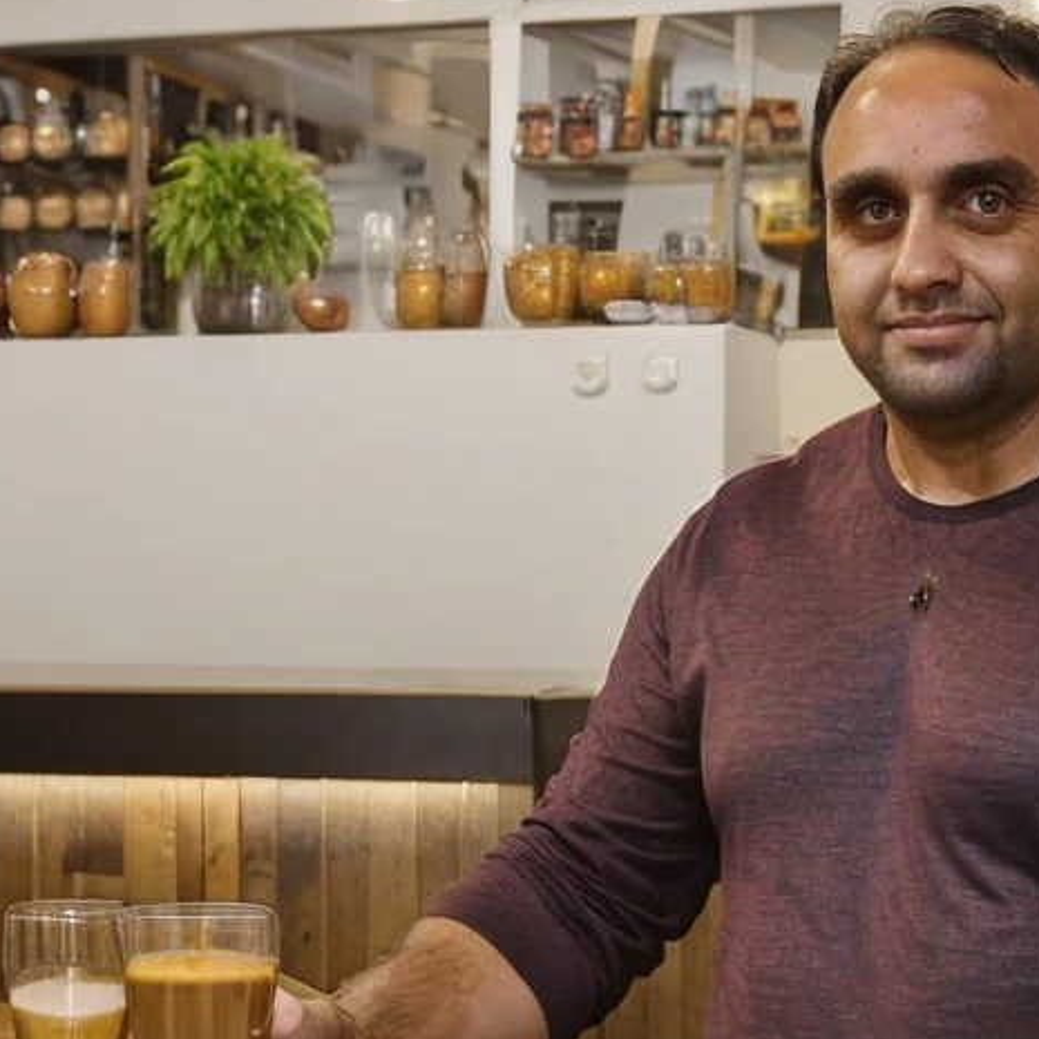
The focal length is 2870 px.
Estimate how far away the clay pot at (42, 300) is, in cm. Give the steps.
Edge pixels: (41, 251), (41, 339)
True span ~ 19.2 cm
Apparent span = 339 - 251 = 88 px
Depth = focal length * true span / apparent span = 2870 * 19.2 / 88 = 626.2 cm
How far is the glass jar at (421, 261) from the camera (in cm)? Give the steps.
Edge pixels: (421, 207), (421, 330)
True span ~ 26.3 cm
Apparent span = 330 - 207 = 123 px
Depth = focal length * true span / apparent span = 2870 * 26.3 / 123 = 613.7 cm
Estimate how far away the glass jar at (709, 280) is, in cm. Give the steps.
Edge pixels: (707, 237), (712, 323)
True span ~ 17.8 cm
Apparent span = sqrt((712 - 707)**2 + (323 - 237)**2) = 86 px
Depth = focal length * true span / apparent span = 2870 * 17.8 / 86 = 594.0 cm
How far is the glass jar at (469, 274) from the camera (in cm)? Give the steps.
Edge pixels: (467, 220), (464, 328)
True span ~ 22.9 cm
Apparent span = sqrt((467 - 464)**2 + (328 - 220)**2) = 108 px
Depth = focal length * true span / apparent span = 2870 * 22.9 / 108 = 608.5 cm
